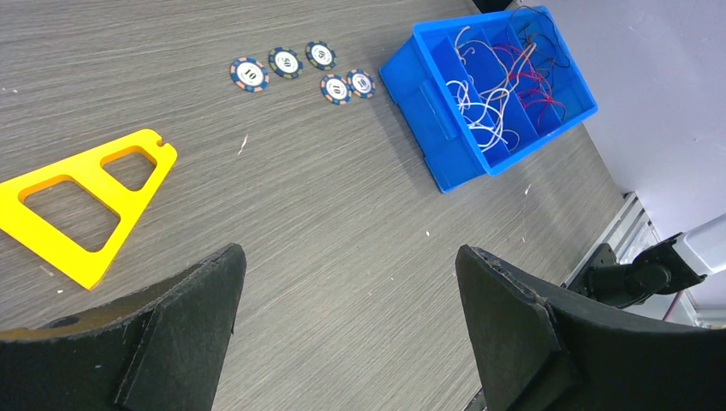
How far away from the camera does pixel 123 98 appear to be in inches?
12.83

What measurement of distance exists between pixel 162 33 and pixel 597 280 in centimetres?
67.5

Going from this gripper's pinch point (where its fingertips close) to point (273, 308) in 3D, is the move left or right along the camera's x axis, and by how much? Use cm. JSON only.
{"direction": "left", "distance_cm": 8.0}

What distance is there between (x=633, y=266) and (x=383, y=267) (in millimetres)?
394

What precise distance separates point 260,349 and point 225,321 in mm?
228

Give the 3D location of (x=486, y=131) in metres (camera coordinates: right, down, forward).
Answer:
(0.168, -0.102, 0.500)

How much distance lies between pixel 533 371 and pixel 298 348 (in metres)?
0.294

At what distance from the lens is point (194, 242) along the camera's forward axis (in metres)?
0.325

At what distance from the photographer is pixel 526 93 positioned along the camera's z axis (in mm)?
586

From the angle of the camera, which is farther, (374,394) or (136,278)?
(374,394)

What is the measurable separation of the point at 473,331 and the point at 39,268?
30.7cm

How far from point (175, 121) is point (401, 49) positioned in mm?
272

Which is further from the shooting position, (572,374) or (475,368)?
(475,368)

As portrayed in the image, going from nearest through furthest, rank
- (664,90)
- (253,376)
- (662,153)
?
(253,376) < (664,90) < (662,153)

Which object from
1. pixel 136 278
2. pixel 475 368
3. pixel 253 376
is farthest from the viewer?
pixel 475 368

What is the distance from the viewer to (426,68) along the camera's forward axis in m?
0.430

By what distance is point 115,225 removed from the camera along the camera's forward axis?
0.297 meters

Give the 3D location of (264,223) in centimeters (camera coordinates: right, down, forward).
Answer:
(-9.6, 1.7, 36.2)

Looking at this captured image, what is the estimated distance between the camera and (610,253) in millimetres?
658

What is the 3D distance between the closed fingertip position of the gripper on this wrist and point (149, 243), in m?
0.236

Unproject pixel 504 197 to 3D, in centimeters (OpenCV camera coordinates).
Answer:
(21.5, -1.4, 56.1)

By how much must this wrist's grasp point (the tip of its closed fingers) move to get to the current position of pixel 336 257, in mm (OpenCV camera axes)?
(-24, 35, 243)

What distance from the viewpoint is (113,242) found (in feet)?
0.922

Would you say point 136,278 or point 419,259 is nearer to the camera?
point 136,278

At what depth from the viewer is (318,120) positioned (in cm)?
42.6

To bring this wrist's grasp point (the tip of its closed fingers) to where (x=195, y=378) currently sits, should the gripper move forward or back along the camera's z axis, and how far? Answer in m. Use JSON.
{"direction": "back", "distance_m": 0.048}

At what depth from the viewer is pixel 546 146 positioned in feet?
2.173
